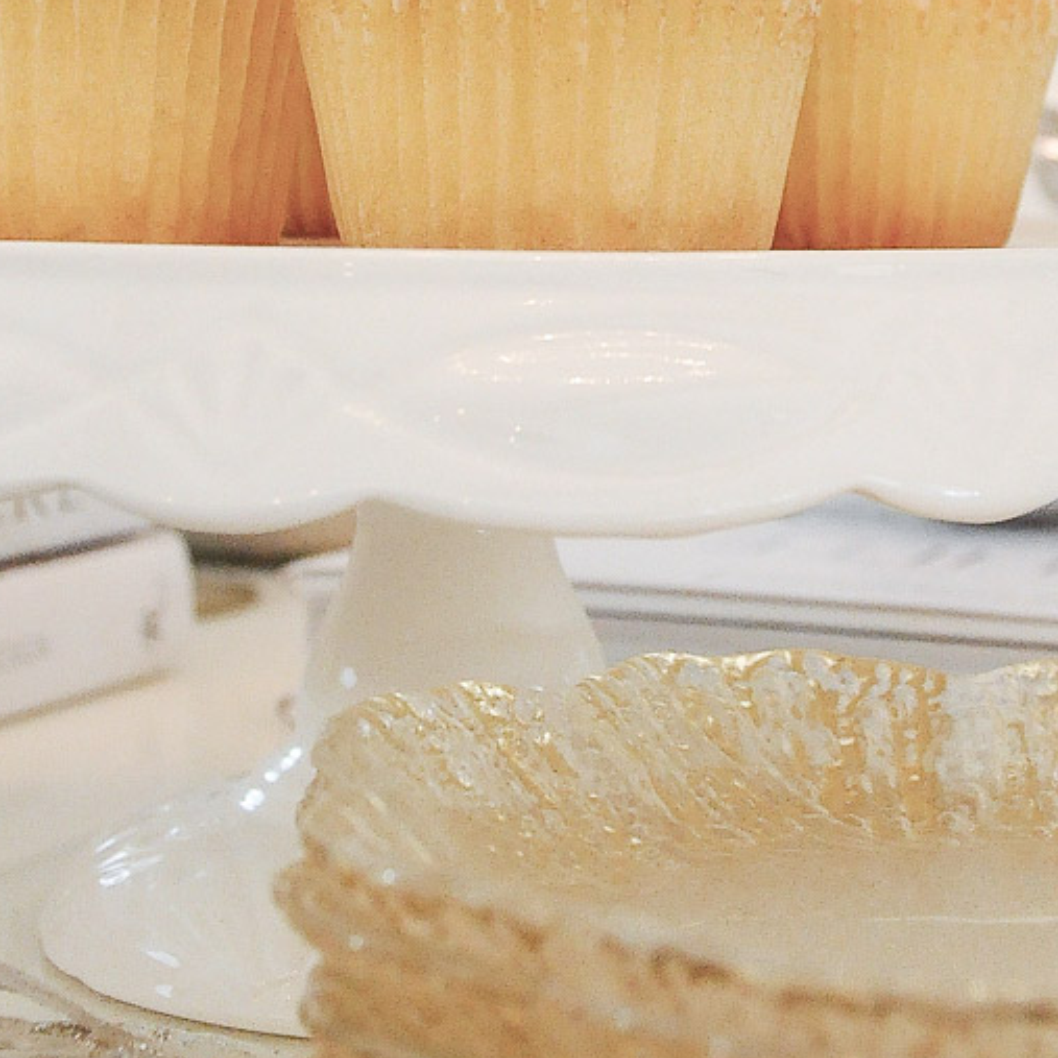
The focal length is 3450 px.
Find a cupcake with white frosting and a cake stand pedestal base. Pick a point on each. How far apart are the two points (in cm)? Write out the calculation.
Cupcake with white frosting: at (560, 7), depth ≈ 48.2 cm
Cake stand pedestal base: at (243, 829), depth ≈ 54.9 cm
Offset in the image plane ≈ 13.6 cm
Depth offset = 54.9 − 48.2 = 6.7 cm
Total distance = √(offset in the image plane² + depth offset²) = √(13.6² + 6.7²) = 15.2 cm
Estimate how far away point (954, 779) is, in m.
0.452
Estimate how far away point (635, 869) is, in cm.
43.1
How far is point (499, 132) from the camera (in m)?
0.487
